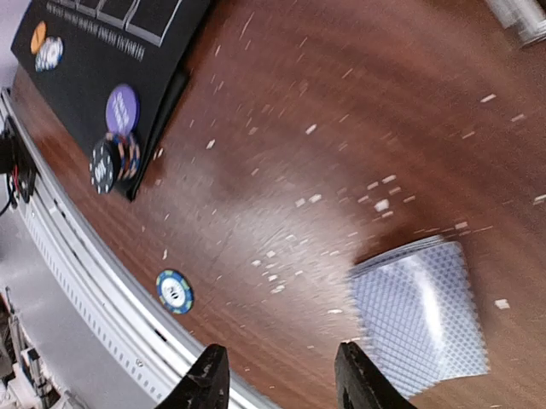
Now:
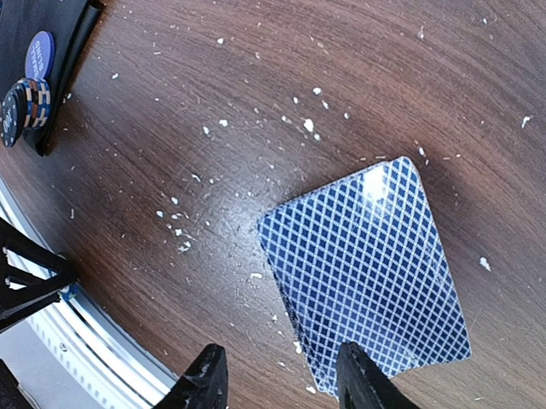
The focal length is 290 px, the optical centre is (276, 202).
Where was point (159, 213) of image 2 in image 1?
[256, 262]
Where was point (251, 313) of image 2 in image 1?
[328, 338]
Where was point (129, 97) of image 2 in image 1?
[227, 165]
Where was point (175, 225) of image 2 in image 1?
[270, 272]
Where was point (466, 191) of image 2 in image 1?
[491, 252]
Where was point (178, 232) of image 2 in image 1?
[273, 277]
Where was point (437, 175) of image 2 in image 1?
[471, 242]
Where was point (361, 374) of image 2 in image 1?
on the gripper
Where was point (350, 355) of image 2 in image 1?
on the gripper
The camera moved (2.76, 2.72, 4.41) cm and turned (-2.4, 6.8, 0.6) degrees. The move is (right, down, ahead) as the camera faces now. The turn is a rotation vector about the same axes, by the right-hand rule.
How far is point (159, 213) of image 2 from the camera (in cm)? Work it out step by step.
Same point in image 1: (256, 262)
Lens distortion: too large to triangulate
Depth ~ 14.9 cm
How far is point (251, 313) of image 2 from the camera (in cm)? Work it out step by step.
Same point in image 1: (328, 338)
Lens distortion: too large to triangulate
Depth ~ 14.4 cm
